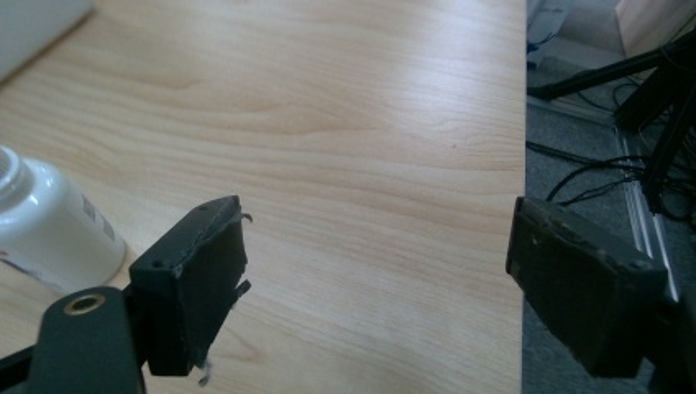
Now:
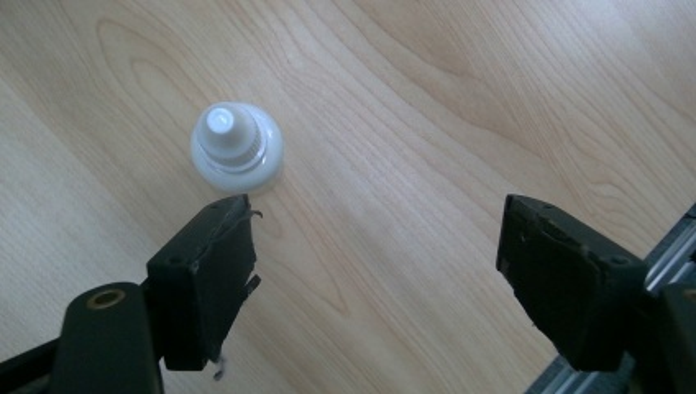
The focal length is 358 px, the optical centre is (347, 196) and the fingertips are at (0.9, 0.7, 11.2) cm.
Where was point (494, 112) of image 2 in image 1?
[313, 117]
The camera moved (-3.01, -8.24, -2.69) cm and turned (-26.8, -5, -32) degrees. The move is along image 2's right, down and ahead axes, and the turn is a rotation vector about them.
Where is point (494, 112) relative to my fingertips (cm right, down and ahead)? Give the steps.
Same point in image 1: (313, 117)
Lens distortion: small
Corrected for the turn = (313, 117) rotated by (26.8, 5, 32) degrees = (452, -85)
Parallax in y = -85 - 112 = -197 px
Pixels from centre = -85 - 196 = -281 px
Depth = (focal length × move down - pixels from centre × move ahead) / parallax = (358 × (-8.24) - (-281) × (-2.69)) / (-197) = (-2949.92 - 755.89) / (-197) = -3705.81 / (-197) = 18.8 cm
Right of the camera = (x - centre x) × depth / focal length = (494 - 347) × 18.8 / 358 = 7.7 cm
Down from the camera = (y - centre y) × depth / focal length = (112 - 196) × 18.8 / 358 = -4.4 cm
Offset = (right, down, depth) - fingertips = (7.7, -4.4, 18.8) - (0.9, 0.7, 11.2) = (6.8, -5.1, 7.6) cm
Would the fingertips close on that exact spot? no
